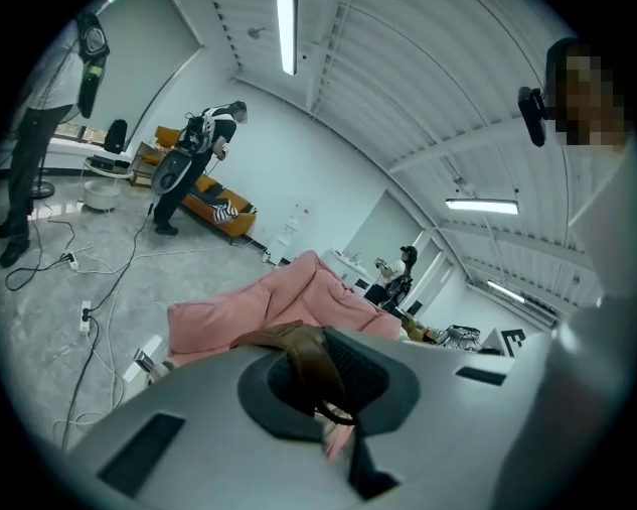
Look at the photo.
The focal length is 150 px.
Taking pixel (248, 181) as the reference, pixel (432, 265) is farther away by 1.2 m.
In this photo, of pixel (258, 171) and pixel (350, 223), the one closer to the camera is pixel (258, 171).
With pixel (245, 215) set to zero depth, pixel (409, 212) sits at 0.9 m.
The distance from pixel (432, 265) to pixel (390, 233) is 1.8 m.
